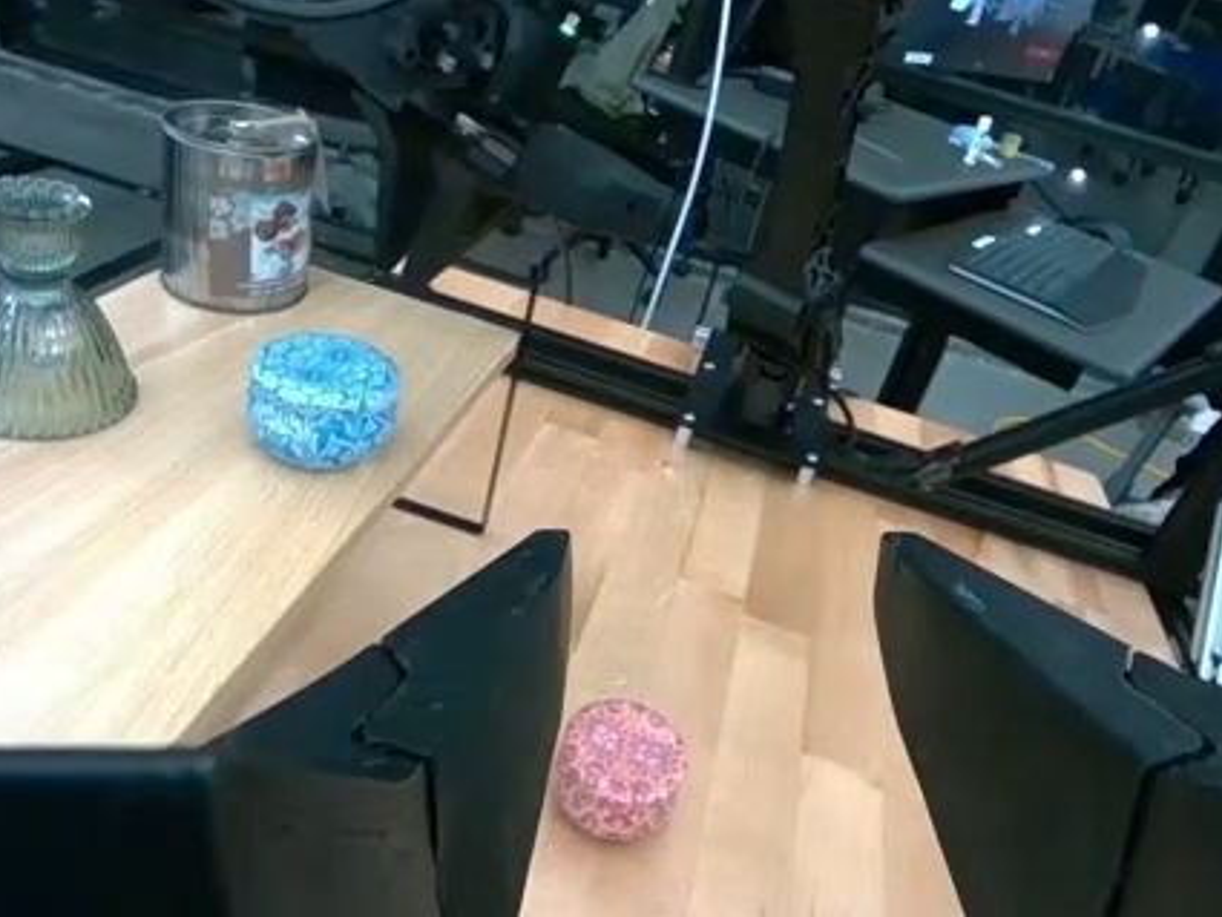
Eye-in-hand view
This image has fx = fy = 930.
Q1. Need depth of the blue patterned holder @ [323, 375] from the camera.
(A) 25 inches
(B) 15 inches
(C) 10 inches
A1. B

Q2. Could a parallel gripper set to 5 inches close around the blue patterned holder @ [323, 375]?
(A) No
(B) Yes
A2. B

